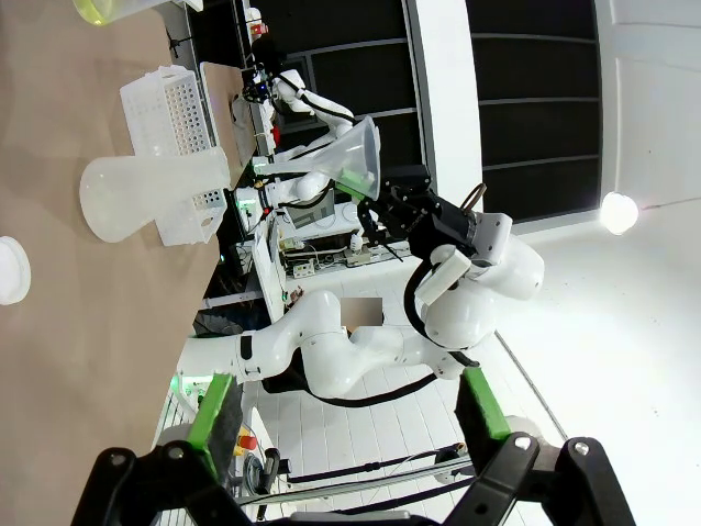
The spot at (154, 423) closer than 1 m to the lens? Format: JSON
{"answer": true}
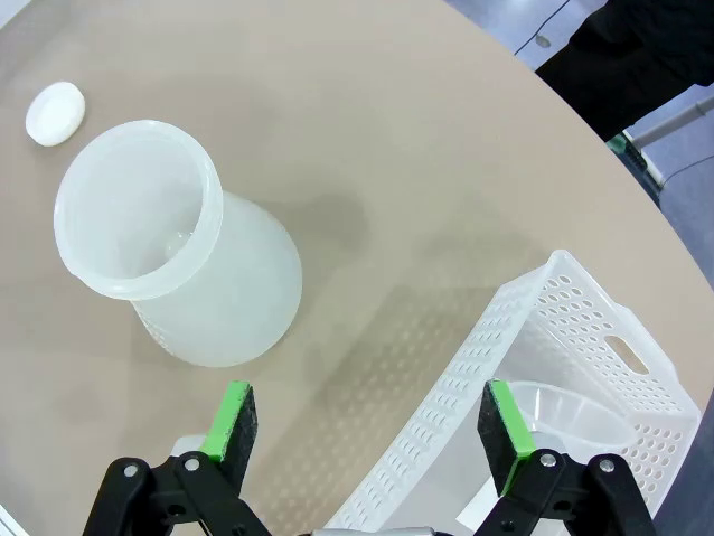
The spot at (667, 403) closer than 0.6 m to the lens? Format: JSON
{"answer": true}
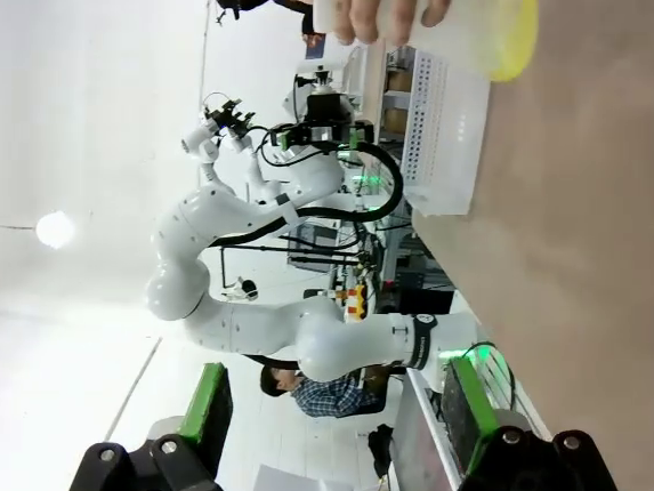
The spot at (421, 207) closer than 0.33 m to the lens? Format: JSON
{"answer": false}
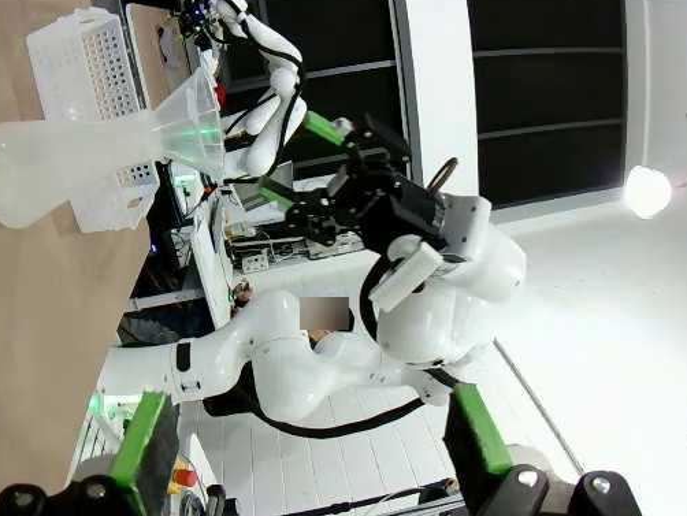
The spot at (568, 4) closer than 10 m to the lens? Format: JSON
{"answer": true}
